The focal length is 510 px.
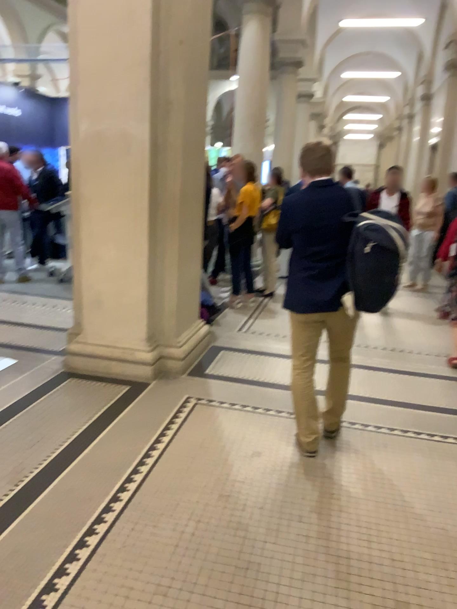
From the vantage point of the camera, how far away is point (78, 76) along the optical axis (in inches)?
139

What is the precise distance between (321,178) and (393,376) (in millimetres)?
2127

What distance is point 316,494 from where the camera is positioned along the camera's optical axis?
2523 millimetres

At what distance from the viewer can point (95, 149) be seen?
11.9 feet

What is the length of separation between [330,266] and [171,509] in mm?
1421

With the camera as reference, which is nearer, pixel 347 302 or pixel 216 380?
pixel 347 302

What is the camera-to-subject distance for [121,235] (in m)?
3.72

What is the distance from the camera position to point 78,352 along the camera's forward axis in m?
3.91

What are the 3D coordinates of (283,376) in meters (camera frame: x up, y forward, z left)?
(-0.58, 4.02, -0.42)

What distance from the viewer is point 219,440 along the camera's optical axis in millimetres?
3002

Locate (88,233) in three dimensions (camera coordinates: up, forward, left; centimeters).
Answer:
(51, 377, 104)

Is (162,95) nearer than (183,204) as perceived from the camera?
Yes

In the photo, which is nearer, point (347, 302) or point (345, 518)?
point (345, 518)

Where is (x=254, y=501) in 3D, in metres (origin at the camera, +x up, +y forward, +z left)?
(-0.95, 2.44, -0.12)

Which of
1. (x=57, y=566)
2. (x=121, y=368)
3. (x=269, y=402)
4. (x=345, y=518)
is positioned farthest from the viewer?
(x=121, y=368)

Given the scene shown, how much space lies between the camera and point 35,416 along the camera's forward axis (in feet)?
10.4

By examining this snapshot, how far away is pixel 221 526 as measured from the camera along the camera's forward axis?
7.43 ft

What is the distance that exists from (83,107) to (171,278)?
1.35m

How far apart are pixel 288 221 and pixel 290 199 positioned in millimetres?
112

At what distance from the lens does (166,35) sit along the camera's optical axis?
137 inches

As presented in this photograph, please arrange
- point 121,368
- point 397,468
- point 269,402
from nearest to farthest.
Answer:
point 397,468 → point 269,402 → point 121,368

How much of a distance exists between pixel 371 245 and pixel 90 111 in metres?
2.26

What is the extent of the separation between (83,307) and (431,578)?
9.46 ft
